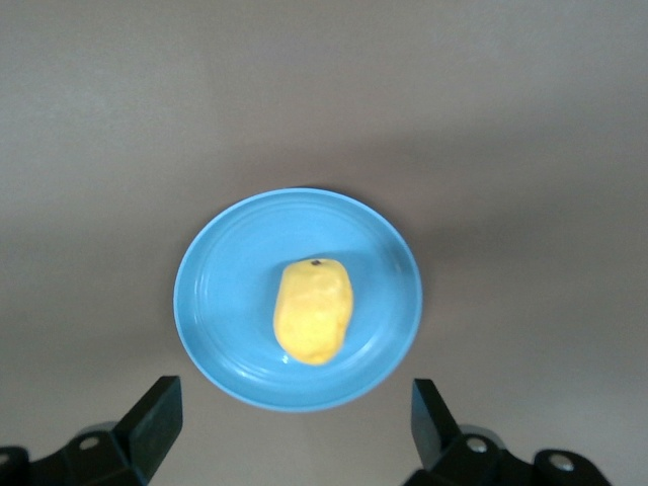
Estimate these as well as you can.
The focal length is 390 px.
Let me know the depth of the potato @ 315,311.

28.9 cm or so.

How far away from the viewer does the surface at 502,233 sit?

32.9 cm or so.

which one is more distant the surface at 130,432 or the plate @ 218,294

The plate @ 218,294.

